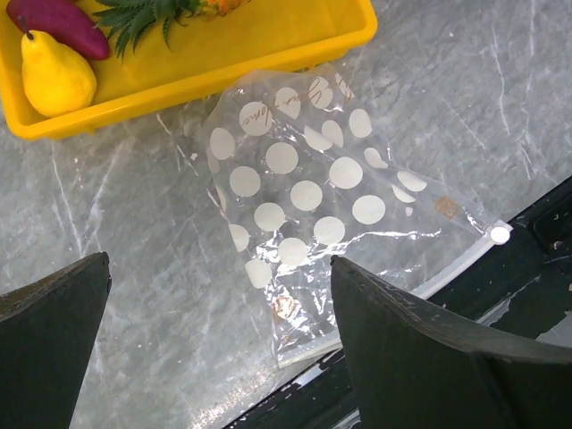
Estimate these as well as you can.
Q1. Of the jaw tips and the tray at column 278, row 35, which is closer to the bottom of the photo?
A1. The jaw tips are closer to the bottom edge than the tray at column 278, row 35.

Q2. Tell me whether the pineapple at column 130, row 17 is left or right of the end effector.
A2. Confirmed: left.

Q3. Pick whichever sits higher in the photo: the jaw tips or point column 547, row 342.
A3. In the photo, the jaw tips appear higher than point column 547, row 342.

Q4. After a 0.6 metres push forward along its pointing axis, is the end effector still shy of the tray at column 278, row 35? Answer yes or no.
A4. No.

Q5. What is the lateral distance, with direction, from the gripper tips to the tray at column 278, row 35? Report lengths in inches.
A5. Roughly 2.1 inches to the right for the tray at column 278, row 35.

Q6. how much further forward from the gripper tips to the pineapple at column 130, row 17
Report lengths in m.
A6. About 0.320 metres along the axis.

